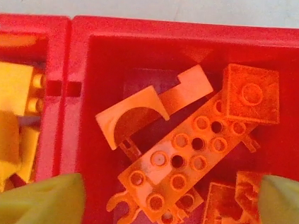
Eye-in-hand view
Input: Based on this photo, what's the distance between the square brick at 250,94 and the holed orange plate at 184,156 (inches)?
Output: distance from the square brick at 250,94 to the holed orange plate at 184,156 is roughly 2.0 inches
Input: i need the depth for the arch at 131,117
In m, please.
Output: Measured from the camera, the arch at 131,117 is 0.148 meters away.
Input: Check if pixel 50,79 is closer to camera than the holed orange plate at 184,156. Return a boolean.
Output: True
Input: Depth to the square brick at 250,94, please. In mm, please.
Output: Relative to the camera, the square brick at 250,94 sits at a depth of 150 millimeters.
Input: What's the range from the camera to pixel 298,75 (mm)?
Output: The distance from the camera to pixel 298,75 is 130 millimeters.
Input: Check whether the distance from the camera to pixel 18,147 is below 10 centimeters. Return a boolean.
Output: False
